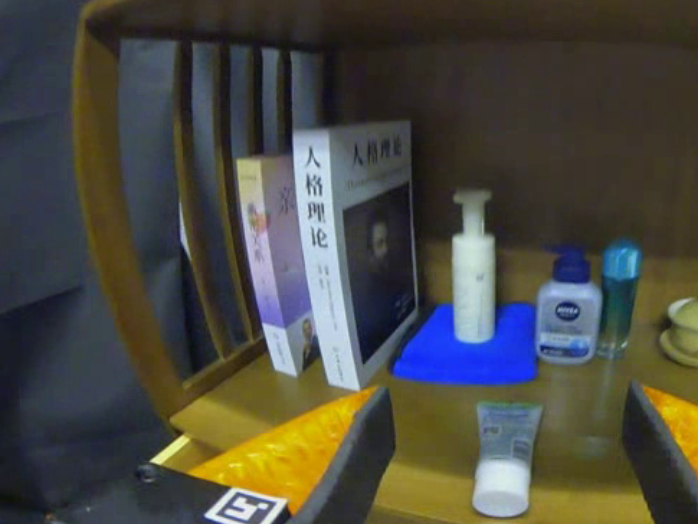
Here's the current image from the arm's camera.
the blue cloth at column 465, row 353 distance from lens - 17.1 in
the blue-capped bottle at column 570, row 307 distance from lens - 15.4 in
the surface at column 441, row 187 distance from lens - 20.9 in
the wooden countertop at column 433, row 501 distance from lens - 11.3 in
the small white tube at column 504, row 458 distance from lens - 11.0 in
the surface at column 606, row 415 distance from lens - 13.2 in
